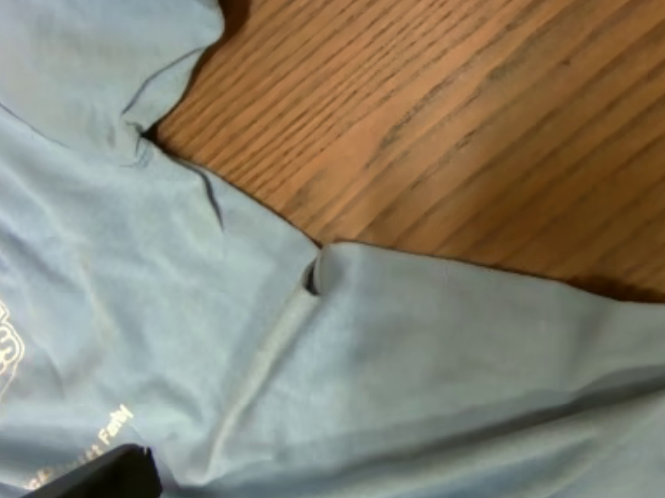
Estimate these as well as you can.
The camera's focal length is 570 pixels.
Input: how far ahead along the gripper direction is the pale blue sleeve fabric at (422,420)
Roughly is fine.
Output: 11 cm
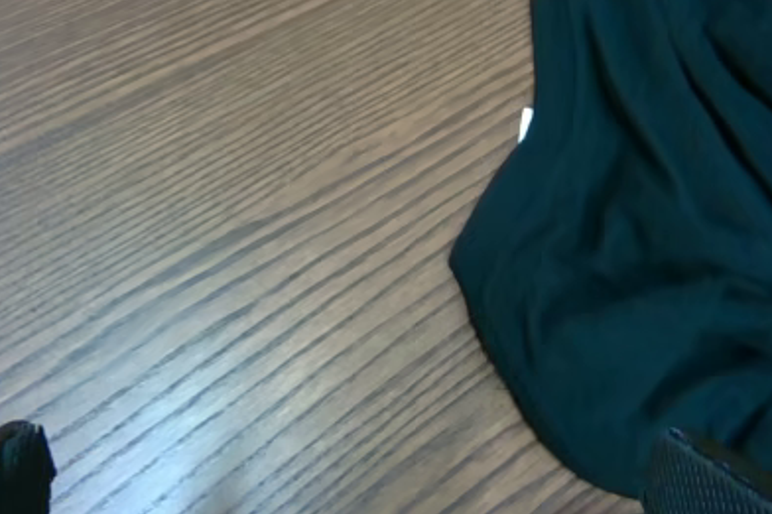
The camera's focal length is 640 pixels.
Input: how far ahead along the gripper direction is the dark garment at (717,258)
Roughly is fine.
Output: 17 cm
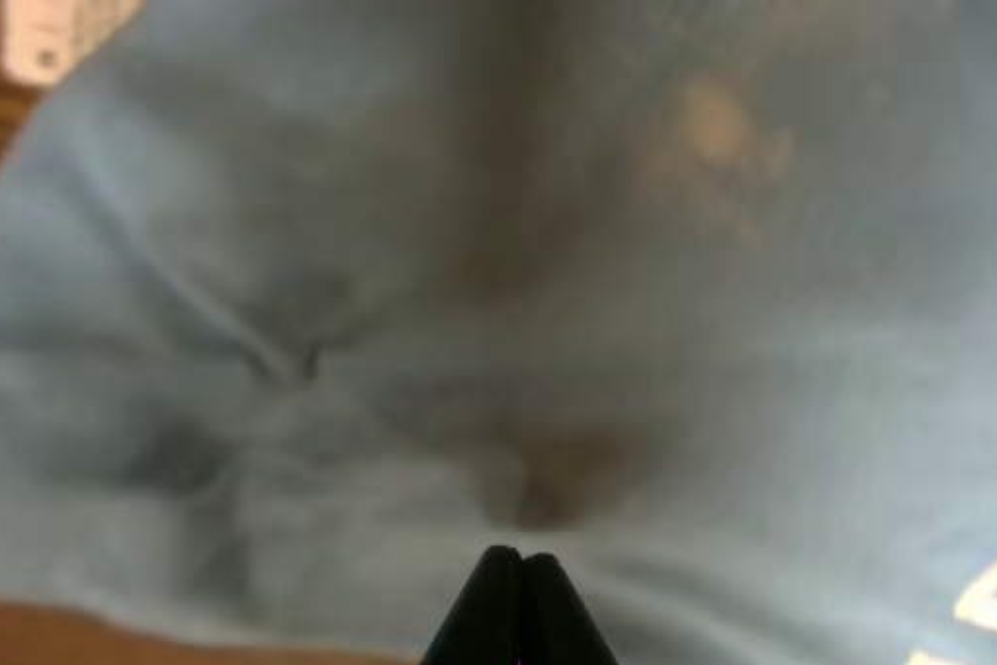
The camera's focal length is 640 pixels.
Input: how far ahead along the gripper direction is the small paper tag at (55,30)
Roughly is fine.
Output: 3 cm
